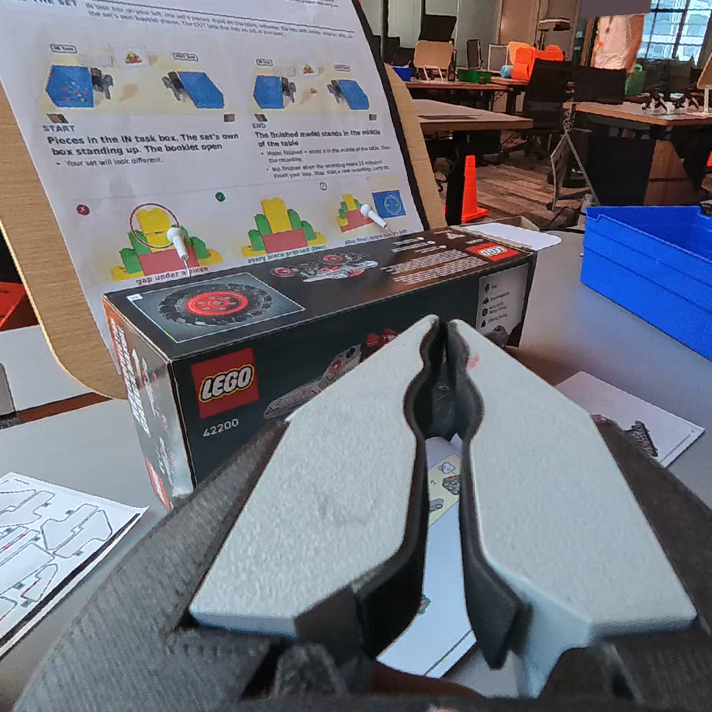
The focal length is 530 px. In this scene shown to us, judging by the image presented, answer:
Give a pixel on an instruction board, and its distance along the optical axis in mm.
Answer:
(143, 49), 393 mm

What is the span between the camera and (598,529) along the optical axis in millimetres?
70

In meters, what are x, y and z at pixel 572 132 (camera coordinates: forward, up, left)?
(3.451, 1.515, -1.483)

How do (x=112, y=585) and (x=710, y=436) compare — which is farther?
(x=710, y=436)

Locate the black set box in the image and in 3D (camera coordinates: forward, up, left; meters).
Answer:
[321, 323], at (0.287, 0.016, 0.015)

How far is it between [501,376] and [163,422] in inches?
8.70

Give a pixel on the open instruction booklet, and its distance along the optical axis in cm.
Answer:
[441, 555], 30.6 cm

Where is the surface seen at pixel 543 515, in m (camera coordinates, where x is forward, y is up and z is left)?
(0.073, -0.024, -0.028)

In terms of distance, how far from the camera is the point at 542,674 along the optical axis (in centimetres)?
6.8

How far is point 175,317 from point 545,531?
24.7 cm

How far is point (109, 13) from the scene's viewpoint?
387mm

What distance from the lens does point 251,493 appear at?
0.277ft

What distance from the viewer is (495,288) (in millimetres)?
366

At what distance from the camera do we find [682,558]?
6.4cm

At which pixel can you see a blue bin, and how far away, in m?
[691,268], 0.512 m

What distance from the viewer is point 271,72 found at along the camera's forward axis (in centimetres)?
44.0

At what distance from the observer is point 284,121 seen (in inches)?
17.36

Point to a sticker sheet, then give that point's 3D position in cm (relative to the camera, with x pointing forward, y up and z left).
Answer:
[13, 548], at (34.2, -11.3, 19.2)

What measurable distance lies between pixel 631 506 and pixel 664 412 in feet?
1.43

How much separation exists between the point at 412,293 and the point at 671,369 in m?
0.35
